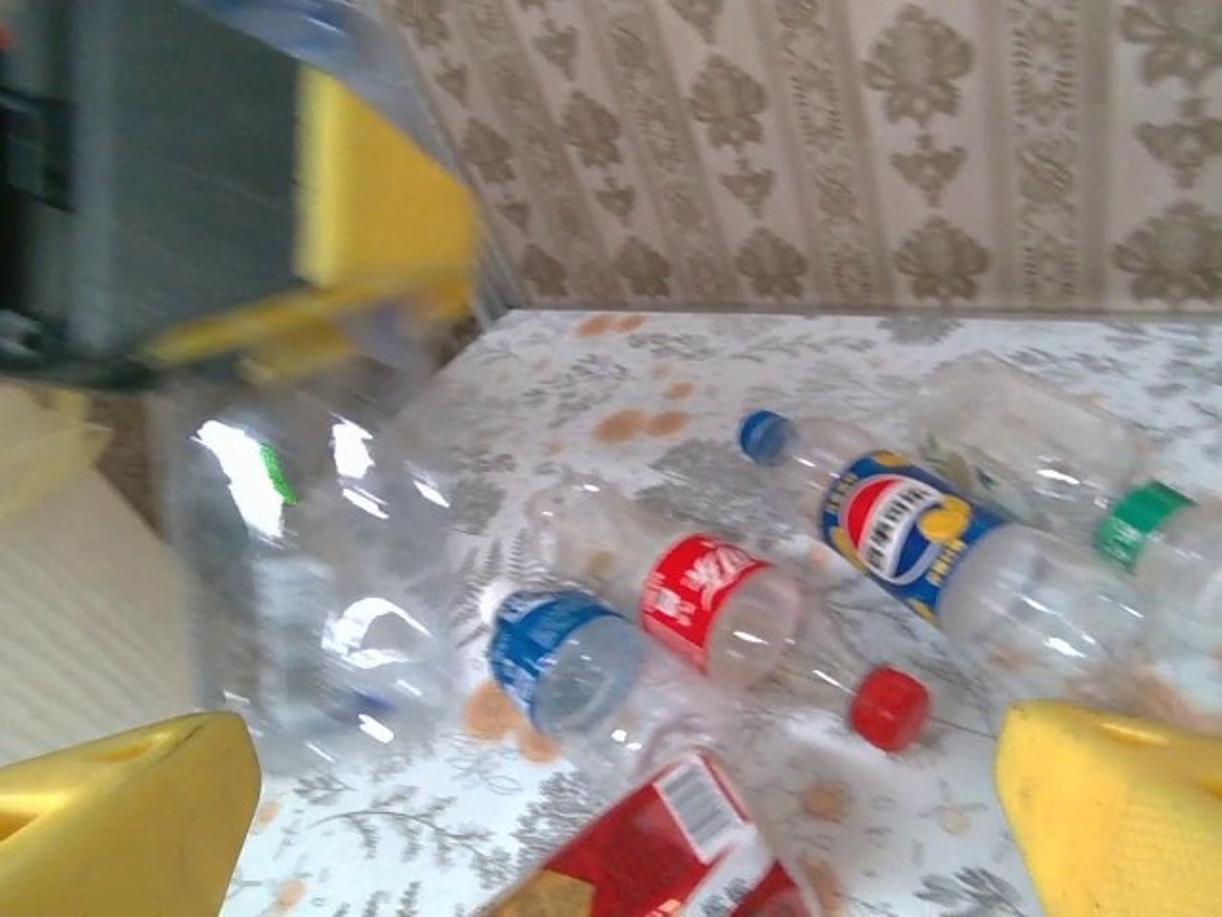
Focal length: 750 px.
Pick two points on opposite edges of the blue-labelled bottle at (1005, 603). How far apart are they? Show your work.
True size: about 19.6 cm
Edges: (778, 483), (1131, 670)
Size in pixels = sqrt((1131 - 778)^2 + (670 - 483)^2) = 399 px
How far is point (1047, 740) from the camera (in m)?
0.084
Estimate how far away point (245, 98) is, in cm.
11.7
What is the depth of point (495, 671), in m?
0.364
